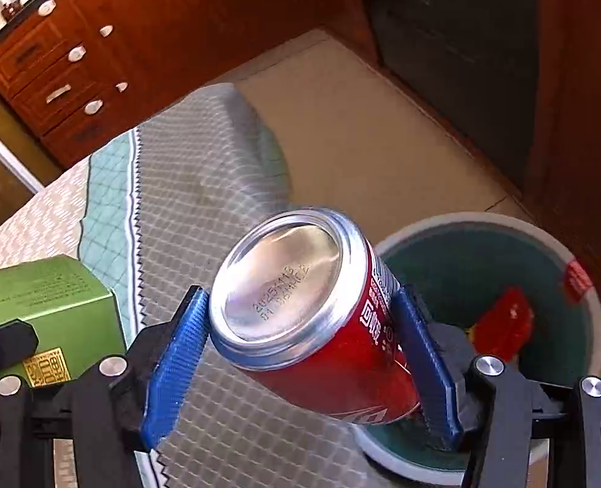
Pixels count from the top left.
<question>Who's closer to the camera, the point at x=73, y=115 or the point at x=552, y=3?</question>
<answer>point at x=552, y=3</answer>
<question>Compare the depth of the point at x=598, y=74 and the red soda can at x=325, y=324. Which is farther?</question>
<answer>point at x=598, y=74</answer>
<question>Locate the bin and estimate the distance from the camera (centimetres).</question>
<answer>x=590, y=298, 23.5 centimeters</answer>
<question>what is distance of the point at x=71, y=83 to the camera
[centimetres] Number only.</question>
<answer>115.3</answer>
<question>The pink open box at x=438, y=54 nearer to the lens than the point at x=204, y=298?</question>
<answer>Pink open box not visible</answer>
